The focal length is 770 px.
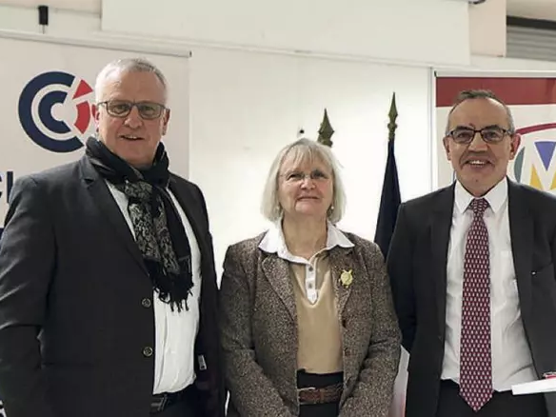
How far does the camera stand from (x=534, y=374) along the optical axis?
2.20 meters

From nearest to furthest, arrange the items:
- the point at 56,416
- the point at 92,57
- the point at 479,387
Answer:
1. the point at 56,416
2. the point at 479,387
3. the point at 92,57

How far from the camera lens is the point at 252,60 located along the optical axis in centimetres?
428

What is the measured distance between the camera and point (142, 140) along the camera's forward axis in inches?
79.5

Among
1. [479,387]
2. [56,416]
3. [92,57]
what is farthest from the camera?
[92,57]

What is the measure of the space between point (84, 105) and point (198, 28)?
1.55 metres

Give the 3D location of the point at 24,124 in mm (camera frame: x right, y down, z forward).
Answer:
(-837, -278, 2568)

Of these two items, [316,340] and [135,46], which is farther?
[135,46]

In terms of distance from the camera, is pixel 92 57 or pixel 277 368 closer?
pixel 277 368

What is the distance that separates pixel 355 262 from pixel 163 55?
3.56 ft

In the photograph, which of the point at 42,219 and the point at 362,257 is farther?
the point at 362,257

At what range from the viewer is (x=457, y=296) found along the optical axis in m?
2.26

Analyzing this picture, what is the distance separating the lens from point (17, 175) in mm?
2564

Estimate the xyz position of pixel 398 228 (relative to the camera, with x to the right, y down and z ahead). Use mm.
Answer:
(388, 63, 2464)

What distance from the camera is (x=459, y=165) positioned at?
2341mm

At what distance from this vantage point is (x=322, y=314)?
2227 mm

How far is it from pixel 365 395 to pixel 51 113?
139cm

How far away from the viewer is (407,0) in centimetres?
457

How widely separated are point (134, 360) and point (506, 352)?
1066 millimetres

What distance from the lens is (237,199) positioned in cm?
429

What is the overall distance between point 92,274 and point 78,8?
2.44 meters

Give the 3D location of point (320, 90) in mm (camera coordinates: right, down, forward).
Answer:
(247, -686, 4471)

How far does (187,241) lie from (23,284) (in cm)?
47
